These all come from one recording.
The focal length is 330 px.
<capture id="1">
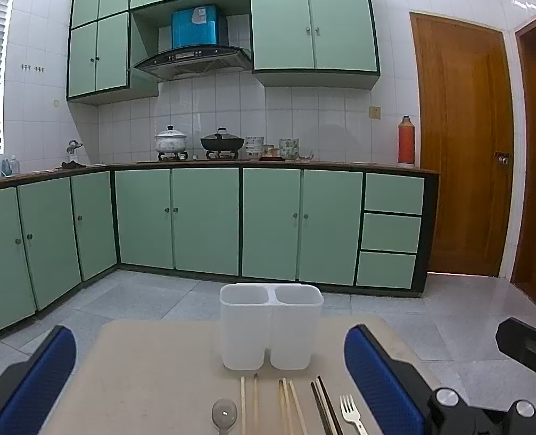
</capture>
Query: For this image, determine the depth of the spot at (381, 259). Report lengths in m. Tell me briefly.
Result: The depth at the spot at (381, 259) is 1.88 m.
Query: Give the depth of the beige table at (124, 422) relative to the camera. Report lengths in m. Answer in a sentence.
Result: The z-distance from the camera to the beige table at (124, 422) is 0.33 m.
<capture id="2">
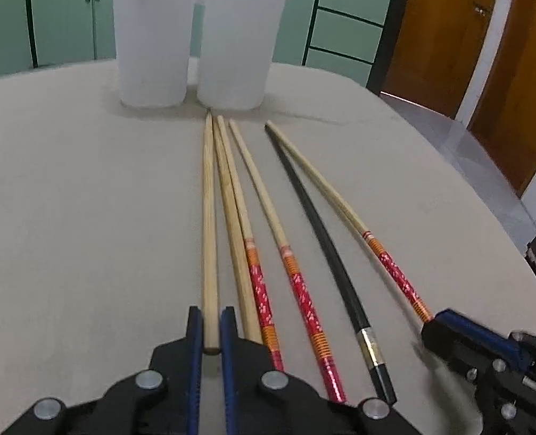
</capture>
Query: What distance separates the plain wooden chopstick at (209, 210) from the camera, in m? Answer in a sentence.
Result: The plain wooden chopstick at (209, 210) lies at roughly 0.19 m from the camera.
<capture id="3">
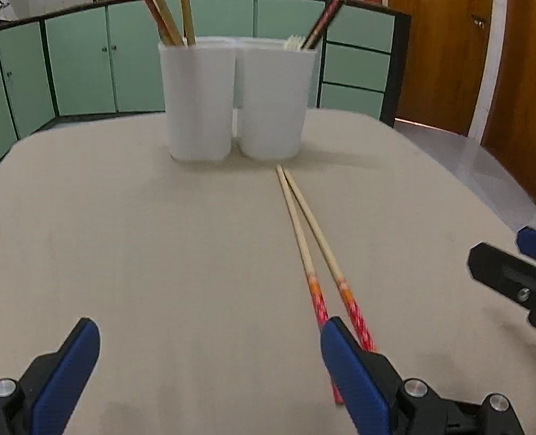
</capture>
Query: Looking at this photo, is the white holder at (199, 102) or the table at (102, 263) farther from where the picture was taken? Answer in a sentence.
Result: Measured from the camera, the farther of the white holder at (199, 102) and the table at (102, 263) is the white holder.
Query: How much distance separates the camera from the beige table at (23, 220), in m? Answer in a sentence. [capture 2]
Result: Looking through the camera, the beige table at (23, 220) is about 0.16 m away.
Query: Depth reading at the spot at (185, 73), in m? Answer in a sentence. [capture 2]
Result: Measured from the camera, the spot at (185, 73) is 0.27 m away.
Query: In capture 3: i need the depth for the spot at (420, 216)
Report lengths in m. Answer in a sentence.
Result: The distance between the lens and the spot at (420, 216) is 0.28 m.
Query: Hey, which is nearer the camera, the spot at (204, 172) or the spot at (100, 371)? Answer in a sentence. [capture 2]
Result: Of the spot at (204, 172) and the spot at (100, 371), the shallower in depth is the spot at (100, 371).
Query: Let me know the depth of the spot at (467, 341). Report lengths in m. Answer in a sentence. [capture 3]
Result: The spot at (467, 341) has a depth from the camera of 0.17 m.
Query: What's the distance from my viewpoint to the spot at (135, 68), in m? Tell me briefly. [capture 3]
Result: The depth at the spot at (135, 68) is 1.64 m.
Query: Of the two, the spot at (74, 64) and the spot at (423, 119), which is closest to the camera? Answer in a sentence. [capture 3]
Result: Depth-wise, of the spot at (74, 64) and the spot at (423, 119), the nearer is the spot at (74, 64).
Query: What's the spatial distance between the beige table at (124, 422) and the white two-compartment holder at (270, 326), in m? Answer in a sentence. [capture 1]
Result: The distance separating the beige table at (124, 422) and the white two-compartment holder at (270, 326) is roughly 0.25 m.
